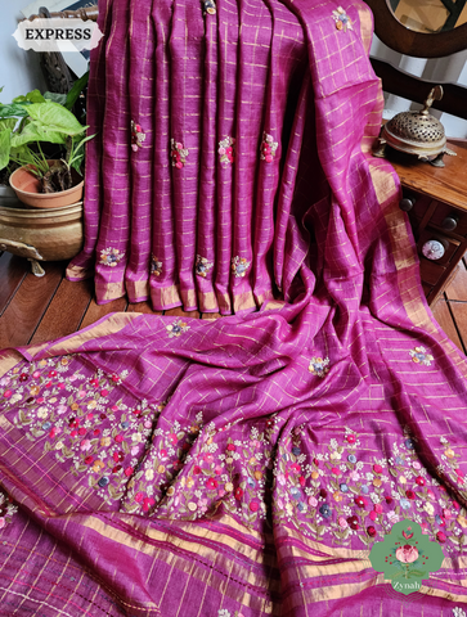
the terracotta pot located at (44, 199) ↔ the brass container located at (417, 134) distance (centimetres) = 70
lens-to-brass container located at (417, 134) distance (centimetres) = 101
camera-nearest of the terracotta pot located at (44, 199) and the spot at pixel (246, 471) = spot at pixel (246, 471)
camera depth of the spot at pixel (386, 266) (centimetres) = 111
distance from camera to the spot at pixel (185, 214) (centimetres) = 103
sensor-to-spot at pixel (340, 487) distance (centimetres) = 88
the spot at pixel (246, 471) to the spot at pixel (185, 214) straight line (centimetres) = 47
